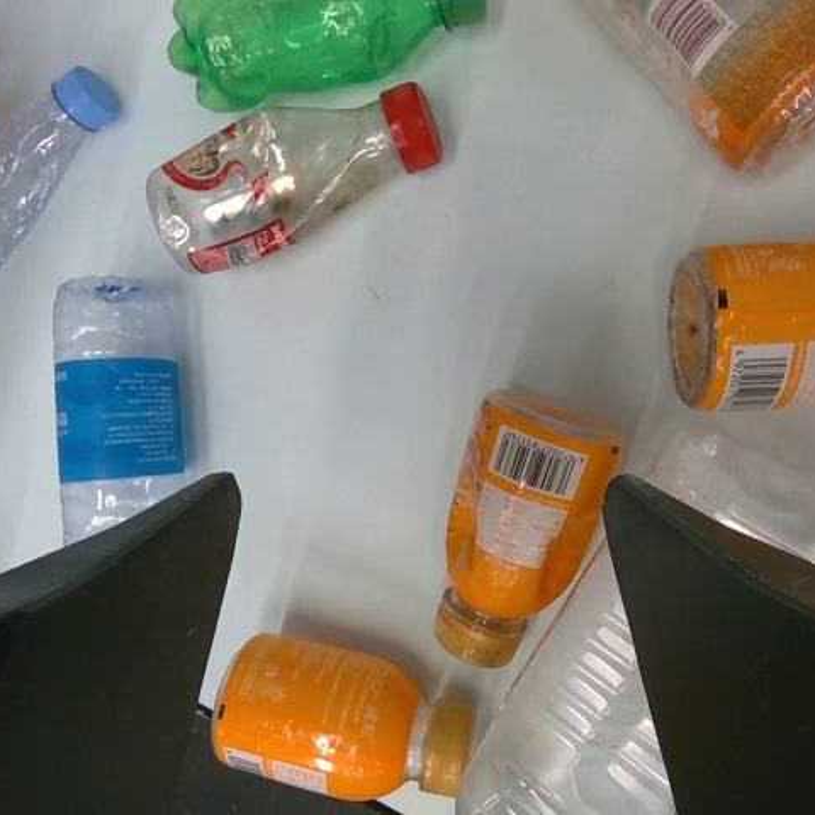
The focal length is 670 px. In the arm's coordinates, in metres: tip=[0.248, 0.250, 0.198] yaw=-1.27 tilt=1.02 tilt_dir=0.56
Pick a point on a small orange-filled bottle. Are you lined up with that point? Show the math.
Small orange-filled bottle: at (328, 720)
Spot straight below the gripper: (540, 478)
Error right in the image ~ -0.098 m
Error up in the image ~ -0.108 m
Image right, in the arm's axes = (cos(yaw), sin(yaw)) = (cos(-1.27), sin(-1.27)) = (0.296, -0.955)
Image up, in the arm's axes = (-sin(yaw), cos(yaw)) = (0.955, 0.296)
Move = error right * image right + error up * image up = -0.098 * (0.296, -0.955) + (-0.108) * (0.955, 0.296) = (-0.132, 0.062) m
Goal = tip + move = (0.248, 0.250) + (-0.132, 0.062) = (0.116, 0.312) m
Distance to move = sqrt((-0.132)**2 + 0.062**2) = 0.146 m
Lined up (within 0.02 m)? 0.146 >= 0.02, so no
